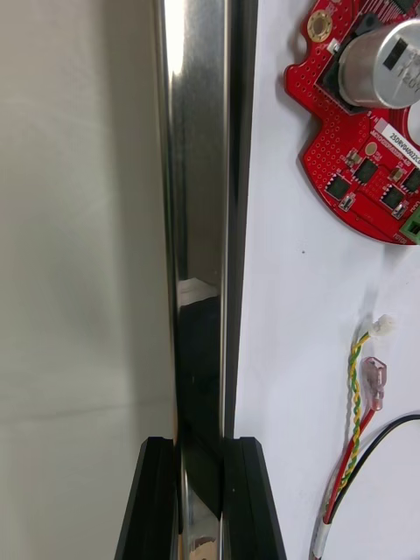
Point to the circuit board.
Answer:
(367, 149)

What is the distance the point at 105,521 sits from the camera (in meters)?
0.176

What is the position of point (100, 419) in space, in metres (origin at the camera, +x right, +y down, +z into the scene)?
(-0.046, 0.063, 0.155)

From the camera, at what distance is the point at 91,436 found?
156 millimetres

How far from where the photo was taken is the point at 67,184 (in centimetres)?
12.0

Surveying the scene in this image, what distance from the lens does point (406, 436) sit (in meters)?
0.205

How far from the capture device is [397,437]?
0.671 ft

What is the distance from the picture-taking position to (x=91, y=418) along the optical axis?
153mm

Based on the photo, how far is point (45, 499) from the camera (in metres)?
0.163

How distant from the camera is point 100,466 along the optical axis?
164 millimetres
